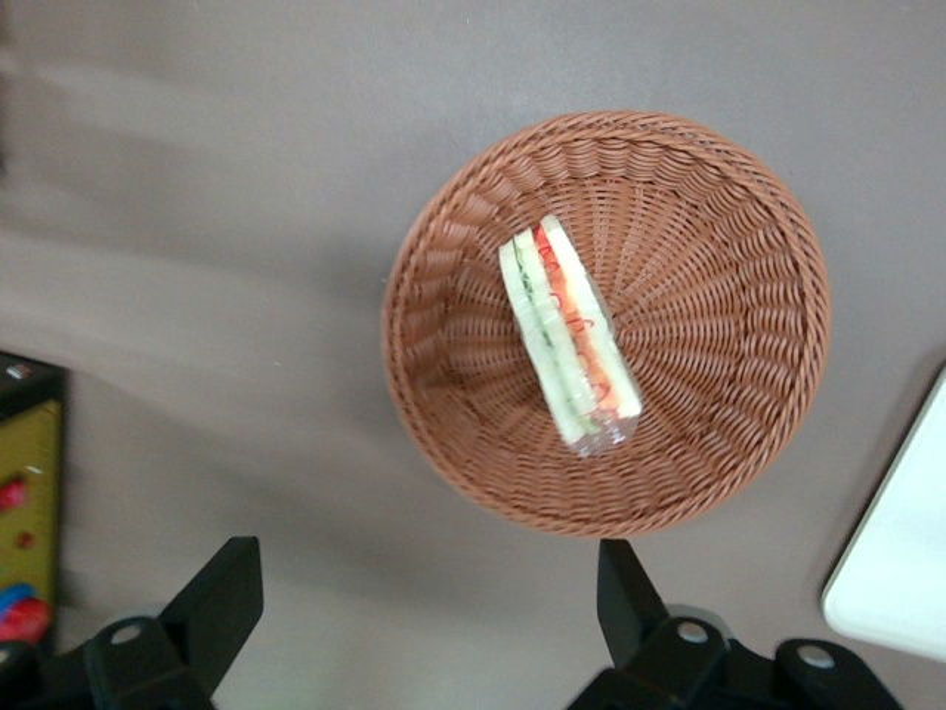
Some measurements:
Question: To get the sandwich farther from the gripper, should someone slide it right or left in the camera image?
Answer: right

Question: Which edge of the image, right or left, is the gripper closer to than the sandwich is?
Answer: left

